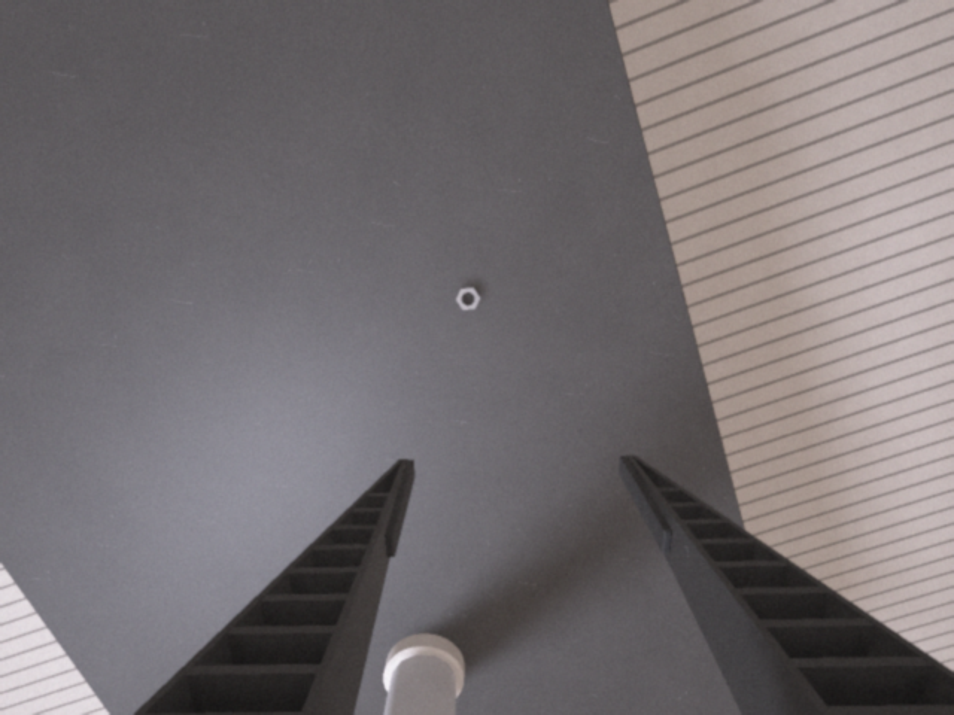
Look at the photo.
To center the gripper on the nut located at (468, 306), go left or right? left
Need the left-right offset of point (629, 395) wrt the fingertips. [cm] right: 13.6
Based on this wrist cam shot, is point (670, 255) left of where the TCP is now? Answer yes or no. no
Please report the distance between the lens and the nut located at (468, 306). [cm] 43.7
Tell me the sideways offset of point (167, 267) relative to the end effector. [cm] left: 29.9
How far does the hand have to reach forward to get level with point (670, 255)? [cm] 30.9
Please estimate how far point (167, 267) lies ahead of the gripper tips along its pointing axis. [cm] 30.1
Robot, how far forward along the approach axis is point (629, 395) from your fingertips? [cm] 30.4
